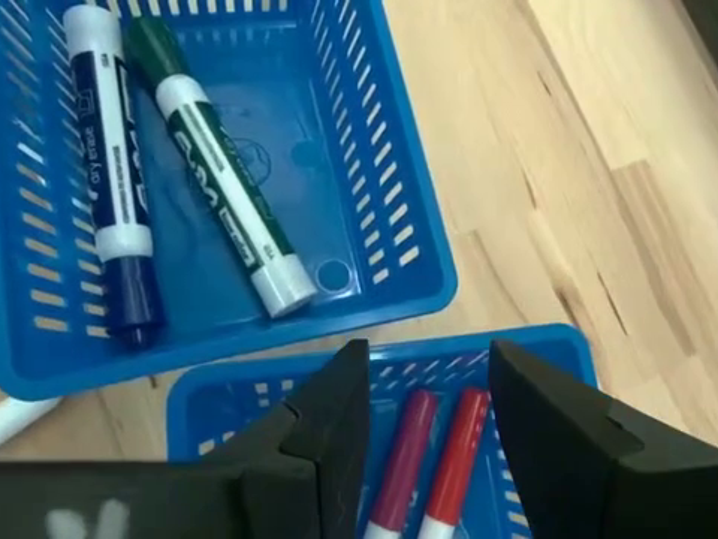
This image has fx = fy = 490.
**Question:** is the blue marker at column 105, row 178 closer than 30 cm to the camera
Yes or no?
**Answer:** Yes.

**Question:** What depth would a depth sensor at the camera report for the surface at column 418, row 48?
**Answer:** 22.0 cm.

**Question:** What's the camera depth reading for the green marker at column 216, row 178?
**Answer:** 16.9 cm.

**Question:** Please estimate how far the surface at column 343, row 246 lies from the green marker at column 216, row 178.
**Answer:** 5.2 cm.

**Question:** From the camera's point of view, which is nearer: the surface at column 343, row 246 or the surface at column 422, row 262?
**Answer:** The surface at column 422, row 262.

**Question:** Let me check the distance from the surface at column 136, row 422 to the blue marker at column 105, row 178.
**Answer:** 8.1 cm.

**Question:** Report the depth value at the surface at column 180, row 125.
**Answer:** 17.3 cm.

